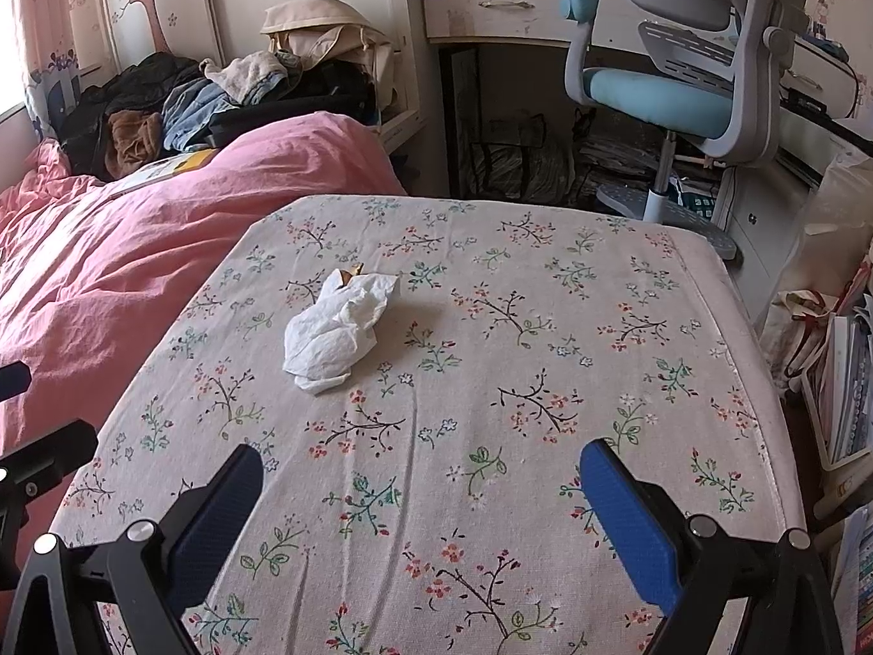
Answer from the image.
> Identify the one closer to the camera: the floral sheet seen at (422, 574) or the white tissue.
The floral sheet
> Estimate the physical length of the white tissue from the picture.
~10.0 centimetres
